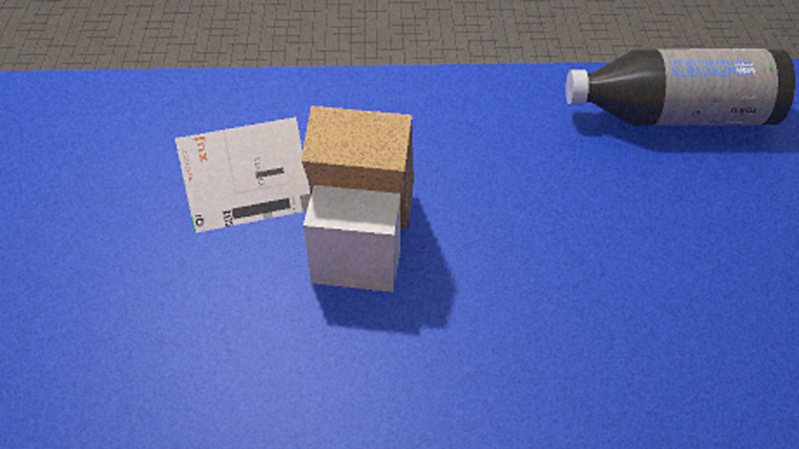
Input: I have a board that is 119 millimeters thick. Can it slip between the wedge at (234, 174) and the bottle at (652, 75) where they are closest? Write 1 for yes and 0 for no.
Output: 1
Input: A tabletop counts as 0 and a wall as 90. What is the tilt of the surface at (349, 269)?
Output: 90°
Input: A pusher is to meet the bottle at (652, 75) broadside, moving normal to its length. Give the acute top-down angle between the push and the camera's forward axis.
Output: 1°
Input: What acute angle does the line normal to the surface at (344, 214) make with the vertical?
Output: 0°
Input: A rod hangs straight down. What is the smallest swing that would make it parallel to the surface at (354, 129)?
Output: 71°
